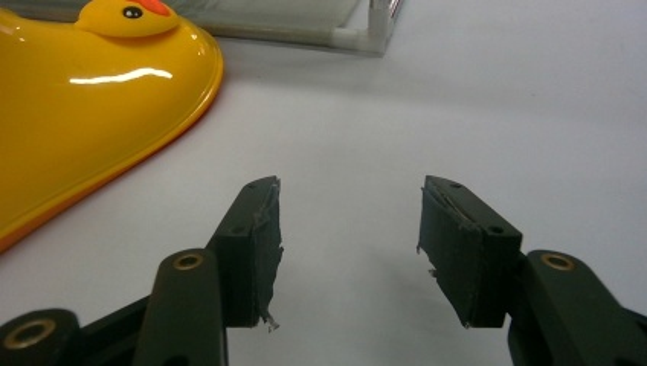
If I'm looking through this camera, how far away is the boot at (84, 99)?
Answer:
about 16.2 cm
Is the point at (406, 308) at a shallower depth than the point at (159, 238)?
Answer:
yes
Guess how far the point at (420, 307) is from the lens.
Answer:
about 12.0 cm
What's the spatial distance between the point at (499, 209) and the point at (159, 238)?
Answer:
about 14.7 cm
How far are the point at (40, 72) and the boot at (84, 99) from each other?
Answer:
about 2.2 cm
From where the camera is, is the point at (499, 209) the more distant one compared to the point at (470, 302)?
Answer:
yes
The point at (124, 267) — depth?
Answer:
about 13.9 cm
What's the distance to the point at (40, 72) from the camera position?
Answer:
about 15.7 cm
